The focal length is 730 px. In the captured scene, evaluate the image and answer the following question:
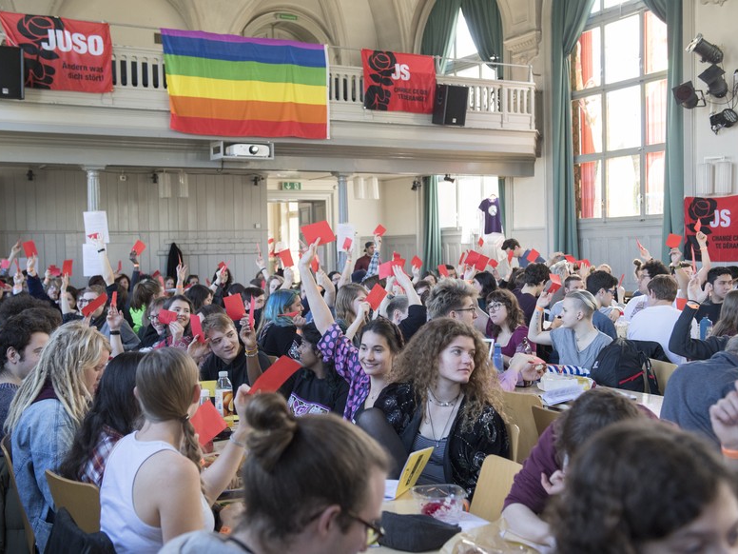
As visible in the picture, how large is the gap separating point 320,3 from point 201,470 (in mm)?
15852

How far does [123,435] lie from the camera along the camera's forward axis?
2526 millimetres

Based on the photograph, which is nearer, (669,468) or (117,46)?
(669,468)

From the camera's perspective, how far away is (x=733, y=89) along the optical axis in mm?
10046

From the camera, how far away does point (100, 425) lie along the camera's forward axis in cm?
254

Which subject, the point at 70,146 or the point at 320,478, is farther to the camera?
the point at 70,146

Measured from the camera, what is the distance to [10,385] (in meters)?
3.28

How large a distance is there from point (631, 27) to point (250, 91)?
6.37m

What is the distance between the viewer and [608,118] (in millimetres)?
12643

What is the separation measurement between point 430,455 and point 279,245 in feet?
29.0

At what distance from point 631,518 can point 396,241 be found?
1655cm

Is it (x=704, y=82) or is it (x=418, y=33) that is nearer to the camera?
(x=704, y=82)

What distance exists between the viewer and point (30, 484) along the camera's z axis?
2.81 metres

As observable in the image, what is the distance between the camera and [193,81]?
10500 mm

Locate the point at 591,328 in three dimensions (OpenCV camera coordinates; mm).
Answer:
(1449, 338, 4769)

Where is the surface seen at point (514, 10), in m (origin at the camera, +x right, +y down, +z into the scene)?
(2.65, -4.83, 13.29)

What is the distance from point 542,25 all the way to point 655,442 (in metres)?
13.3

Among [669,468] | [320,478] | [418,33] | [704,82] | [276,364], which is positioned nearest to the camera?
[669,468]

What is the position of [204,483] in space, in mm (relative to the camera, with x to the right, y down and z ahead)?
(-522, 655, 2328)

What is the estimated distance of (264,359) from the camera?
173 inches

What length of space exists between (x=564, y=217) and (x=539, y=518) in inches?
443

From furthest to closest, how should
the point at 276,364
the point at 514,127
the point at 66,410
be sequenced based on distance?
the point at 514,127
the point at 66,410
the point at 276,364

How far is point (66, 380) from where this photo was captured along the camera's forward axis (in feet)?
9.53
